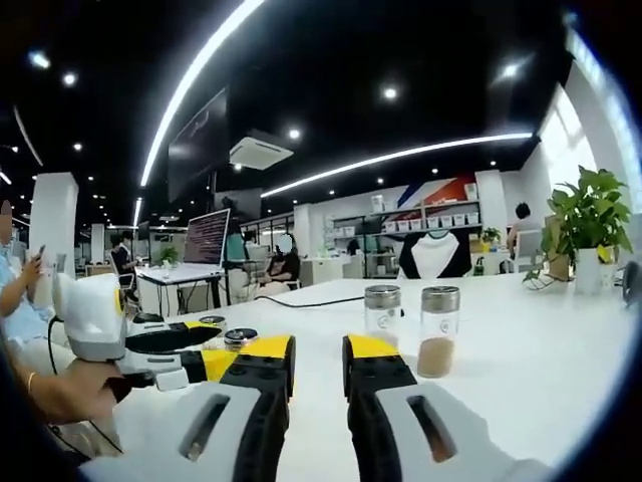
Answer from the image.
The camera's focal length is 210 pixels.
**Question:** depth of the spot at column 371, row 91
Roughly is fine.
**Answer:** 2.2 m.

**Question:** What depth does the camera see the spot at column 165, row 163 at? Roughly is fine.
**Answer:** Approximately 3.1 m.

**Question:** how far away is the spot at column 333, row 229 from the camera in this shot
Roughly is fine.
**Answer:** Roughly 5.7 m.

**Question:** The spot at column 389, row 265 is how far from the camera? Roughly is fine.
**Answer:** That's 4.8 m.

